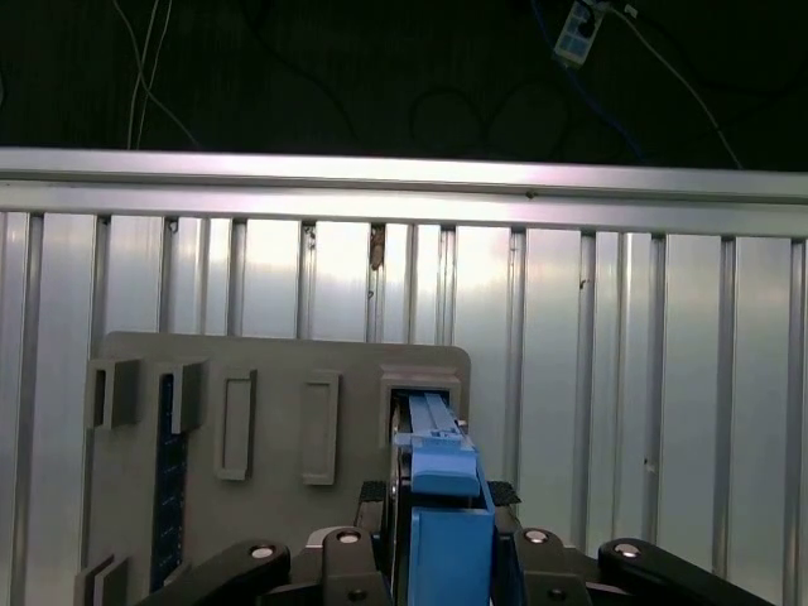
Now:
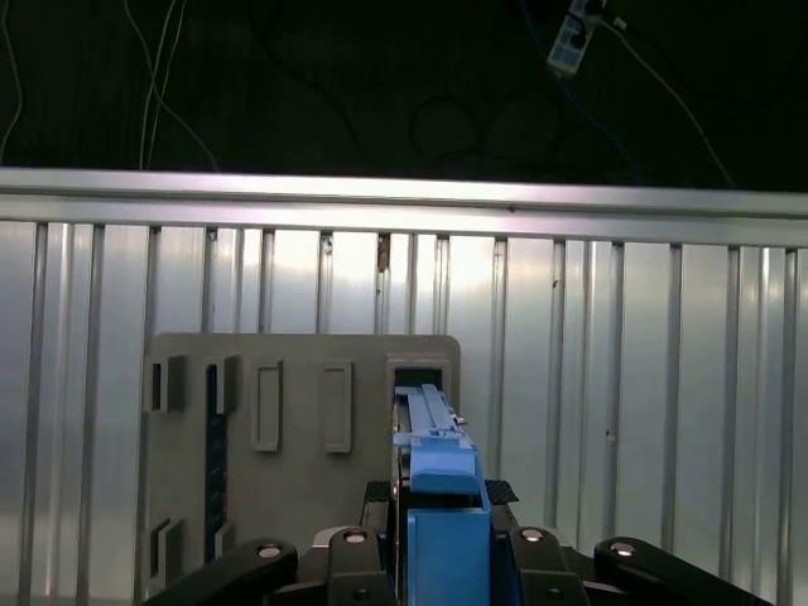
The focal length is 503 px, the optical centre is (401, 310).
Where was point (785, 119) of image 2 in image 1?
[805, 111]
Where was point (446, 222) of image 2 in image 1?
[452, 210]
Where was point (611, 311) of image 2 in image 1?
[650, 315]
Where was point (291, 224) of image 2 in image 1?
[266, 212]
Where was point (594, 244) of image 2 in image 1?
[629, 236]
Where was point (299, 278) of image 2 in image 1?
[277, 277]
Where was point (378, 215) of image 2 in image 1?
[370, 202]
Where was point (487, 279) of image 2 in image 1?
[502, 278]
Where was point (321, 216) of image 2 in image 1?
[302, 203]
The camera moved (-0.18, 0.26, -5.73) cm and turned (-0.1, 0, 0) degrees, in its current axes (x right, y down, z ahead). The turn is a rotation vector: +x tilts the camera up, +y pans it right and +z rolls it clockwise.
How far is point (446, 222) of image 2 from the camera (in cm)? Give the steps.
Match in image 1: (452, 210)
Lens distortion: small
With the camera's turn undone = (452, 210) rotated by (0.1, 0, 0) degrees = (452, 209)
Shift in y = 209 - 222 = -13 px
Pixels from centre = 209 - 310 = -101 px
Depth = (focal length * move down - pixels from centre * move ahead) / shift = (503 * 0.26 - (-101) * (-5.73)) / (-13) = (130.78 - 578.73) / (-13) = -447.95 / (-13) = 34.5 cm
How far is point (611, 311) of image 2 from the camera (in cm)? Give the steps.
Match in image 1: (650, 315)
Lens distortion: small
With the camera's turn undone = (650, 315) rotated by (0.1, 0, 0) degrees = (650, 314)
Shift in x = 650 - 611 = 39 px
Pixels from centre = 650 - 401 = 249 px
Depth = (focal length * move right - pixels from centre * move ahead) / shift = (503 * (-0.18) - 249 * (-5.73)) / 39 = (-90.54 - (-1426.77)) / 39 = 1336.23 / 39 = 34.3 cm
